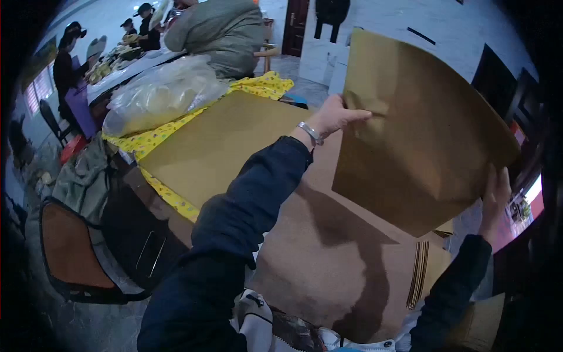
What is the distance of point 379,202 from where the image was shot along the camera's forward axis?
0.436 meters

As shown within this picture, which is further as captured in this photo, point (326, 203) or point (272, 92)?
point (272, 92)

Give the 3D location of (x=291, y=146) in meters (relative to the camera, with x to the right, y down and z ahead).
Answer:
(0.016, -0.049, 0.294)

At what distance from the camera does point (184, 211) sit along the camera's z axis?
44.7 centimetres

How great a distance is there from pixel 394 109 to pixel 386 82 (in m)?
0.050

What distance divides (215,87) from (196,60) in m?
0.199

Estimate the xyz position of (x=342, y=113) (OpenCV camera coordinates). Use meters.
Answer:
(0.108, -0.112, 0.293)

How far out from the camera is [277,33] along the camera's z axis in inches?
133.69

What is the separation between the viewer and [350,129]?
1.098 feet

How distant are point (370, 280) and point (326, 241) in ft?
0.654

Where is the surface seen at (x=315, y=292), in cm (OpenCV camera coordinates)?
(9.2, 31.2, 40.9)

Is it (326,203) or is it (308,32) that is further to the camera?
(308,32)

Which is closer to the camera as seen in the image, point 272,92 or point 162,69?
point 162,69

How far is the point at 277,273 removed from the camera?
16.99 inches

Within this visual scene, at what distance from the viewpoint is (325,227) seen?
547mm

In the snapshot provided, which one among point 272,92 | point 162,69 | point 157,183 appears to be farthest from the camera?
point 272,92

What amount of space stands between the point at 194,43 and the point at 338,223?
1.231 m

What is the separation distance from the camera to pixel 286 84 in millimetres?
1038

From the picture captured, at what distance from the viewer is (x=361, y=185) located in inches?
17.52

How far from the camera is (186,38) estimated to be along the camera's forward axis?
745mm

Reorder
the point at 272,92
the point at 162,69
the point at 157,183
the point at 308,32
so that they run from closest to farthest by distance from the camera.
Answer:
the point at 157,183 < the point at 162,69 < the point at 272,92 < the point at 308,32

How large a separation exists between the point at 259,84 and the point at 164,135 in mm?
632

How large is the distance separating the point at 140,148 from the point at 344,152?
756 millimetres
